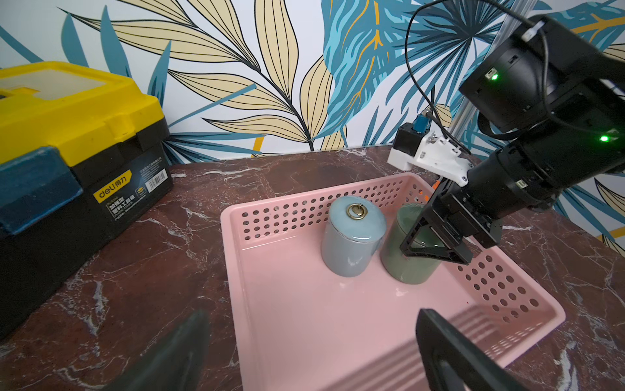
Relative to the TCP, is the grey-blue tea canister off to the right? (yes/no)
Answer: yes
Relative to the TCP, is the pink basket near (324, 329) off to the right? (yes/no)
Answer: yes
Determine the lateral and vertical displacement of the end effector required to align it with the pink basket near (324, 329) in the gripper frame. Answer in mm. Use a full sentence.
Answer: To center the pink basket near (324, 329) on the tool axis, the gripper moves 15 mm right and 176 mm down.
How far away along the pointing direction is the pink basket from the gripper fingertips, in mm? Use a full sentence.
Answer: The approach-axis offset between the TCP and the pink basket is 111 mm.
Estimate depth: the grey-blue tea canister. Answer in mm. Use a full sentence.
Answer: Relative to the camera, the grey-blue tea canister sits at a depth of 282 mm.
